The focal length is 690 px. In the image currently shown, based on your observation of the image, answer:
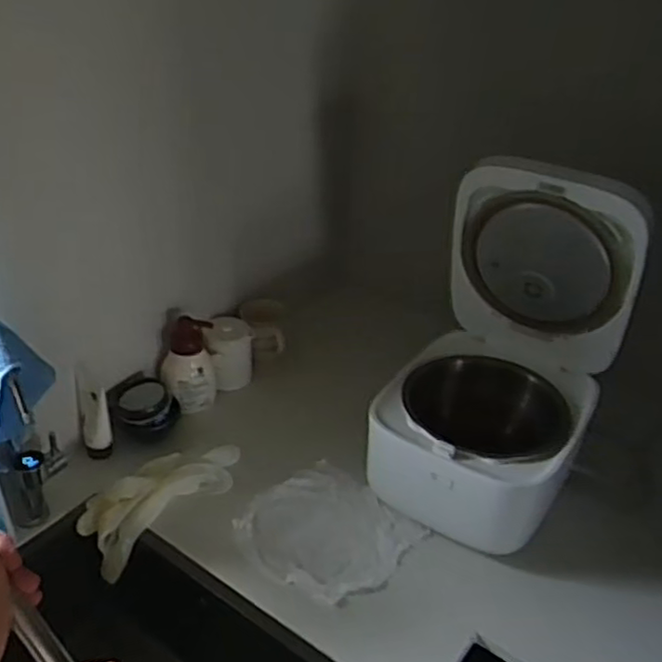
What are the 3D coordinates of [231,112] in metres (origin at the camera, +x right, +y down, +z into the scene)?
(-0.196, -0.425, 1.369)

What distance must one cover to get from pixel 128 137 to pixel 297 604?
68.1 cm

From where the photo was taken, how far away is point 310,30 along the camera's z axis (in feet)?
4.122

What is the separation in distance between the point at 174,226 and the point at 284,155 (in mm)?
348

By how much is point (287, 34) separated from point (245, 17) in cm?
8.6

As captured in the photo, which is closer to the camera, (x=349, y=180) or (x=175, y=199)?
(x=175, y=199)

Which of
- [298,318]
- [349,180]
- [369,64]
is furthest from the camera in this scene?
[298,318]

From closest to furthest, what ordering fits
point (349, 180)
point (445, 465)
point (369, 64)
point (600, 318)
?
point (445, 465)
point (600, 318)
point (369, 64)
point (349, 180)

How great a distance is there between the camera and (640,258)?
86.3 centimetres

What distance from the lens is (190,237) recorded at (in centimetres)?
113.9

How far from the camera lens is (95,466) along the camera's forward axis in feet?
3.537

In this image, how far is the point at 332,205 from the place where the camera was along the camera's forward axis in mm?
1393

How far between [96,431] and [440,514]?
1.694ft

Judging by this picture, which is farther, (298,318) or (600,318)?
(298,318)

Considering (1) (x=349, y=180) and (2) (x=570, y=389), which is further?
(1) (x=349, y=180)

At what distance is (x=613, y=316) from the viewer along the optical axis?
3.101ft

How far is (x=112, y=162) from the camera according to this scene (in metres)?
0.984

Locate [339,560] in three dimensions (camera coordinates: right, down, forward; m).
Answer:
(0.012, 0.307, 0.913)

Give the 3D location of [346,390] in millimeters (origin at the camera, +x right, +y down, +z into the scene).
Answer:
(26, 104, 1192)

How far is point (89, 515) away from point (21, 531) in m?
0.092

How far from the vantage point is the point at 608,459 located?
4.098 feet

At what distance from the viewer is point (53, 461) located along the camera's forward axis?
36.83 inches

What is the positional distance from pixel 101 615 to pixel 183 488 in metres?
0.284
